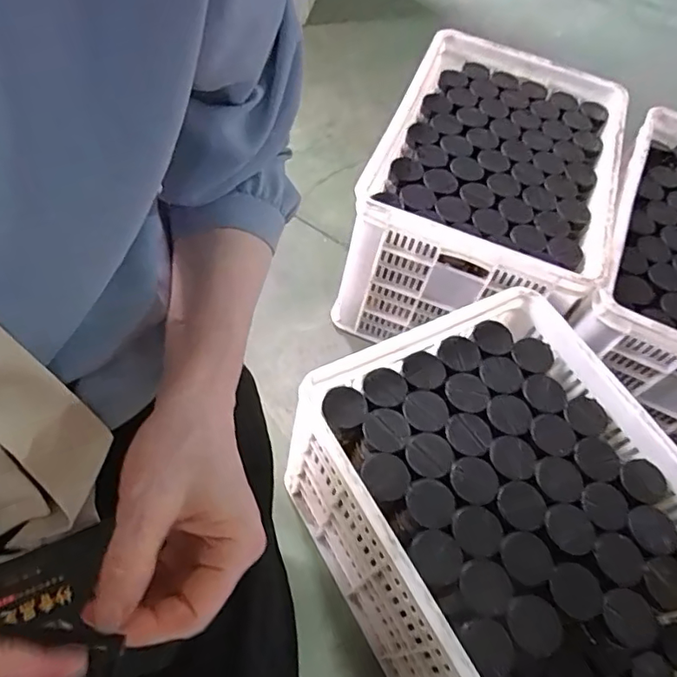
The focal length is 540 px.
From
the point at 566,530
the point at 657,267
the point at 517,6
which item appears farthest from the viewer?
the point at 517,6

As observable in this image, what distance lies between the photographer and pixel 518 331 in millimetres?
871

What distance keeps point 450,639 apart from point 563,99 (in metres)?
1.102

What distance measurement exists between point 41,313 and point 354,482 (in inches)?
17.46

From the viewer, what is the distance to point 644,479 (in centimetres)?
73.0

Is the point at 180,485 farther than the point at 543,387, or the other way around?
the point at 543,387

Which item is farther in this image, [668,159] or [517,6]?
[517,6]

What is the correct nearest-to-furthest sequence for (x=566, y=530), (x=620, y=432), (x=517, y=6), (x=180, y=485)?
1. (x=180, y=485)
2. (x=566, y=530)
3. (x=620, y=432)
4. (x=517, y=6)

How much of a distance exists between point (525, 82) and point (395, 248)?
56.4 cm

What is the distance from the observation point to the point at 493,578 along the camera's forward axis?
63.0cm

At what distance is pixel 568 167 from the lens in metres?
1.086

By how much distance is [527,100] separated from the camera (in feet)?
3.875

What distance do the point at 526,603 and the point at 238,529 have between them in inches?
19.49

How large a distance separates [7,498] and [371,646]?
2.219 feet

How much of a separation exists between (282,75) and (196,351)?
17.5 cm

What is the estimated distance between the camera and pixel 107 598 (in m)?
0.237

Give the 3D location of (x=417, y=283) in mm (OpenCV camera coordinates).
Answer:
(142, -98, 992)

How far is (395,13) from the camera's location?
1.924 m

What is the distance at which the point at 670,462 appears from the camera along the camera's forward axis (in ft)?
2.380

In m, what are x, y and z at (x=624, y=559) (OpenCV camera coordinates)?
(0.351, 0.272, 0.659)

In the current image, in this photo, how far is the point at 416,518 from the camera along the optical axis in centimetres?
66.2

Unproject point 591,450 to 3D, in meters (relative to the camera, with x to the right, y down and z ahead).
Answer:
(0.344, 0.154, 0.739)

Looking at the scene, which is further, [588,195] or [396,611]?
[588,195]
